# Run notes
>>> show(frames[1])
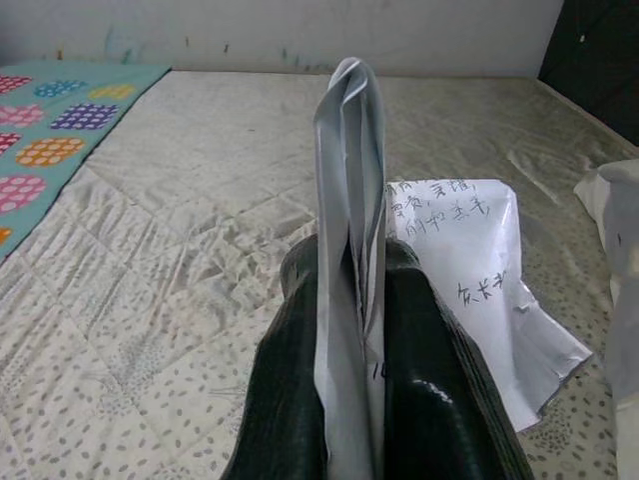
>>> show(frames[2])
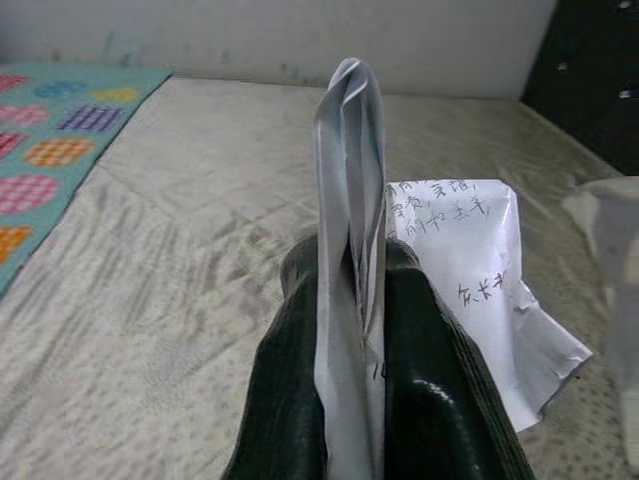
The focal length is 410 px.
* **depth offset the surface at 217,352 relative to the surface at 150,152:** -0.389 m.
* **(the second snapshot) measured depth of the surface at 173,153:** 0.894 m.
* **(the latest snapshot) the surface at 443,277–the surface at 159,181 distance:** 0.775 m.
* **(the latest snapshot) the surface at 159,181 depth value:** 0.802 m.
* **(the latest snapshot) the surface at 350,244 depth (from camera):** 0.067 m.
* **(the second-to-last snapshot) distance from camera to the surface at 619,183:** 0.664 m.
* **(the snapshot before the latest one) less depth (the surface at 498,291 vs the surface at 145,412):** The surface at 498,291.
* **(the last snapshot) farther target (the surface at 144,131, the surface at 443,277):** The surface at 144,131.
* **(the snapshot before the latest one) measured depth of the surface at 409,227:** 0.122 m.
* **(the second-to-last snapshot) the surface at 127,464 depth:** 0.385 m.
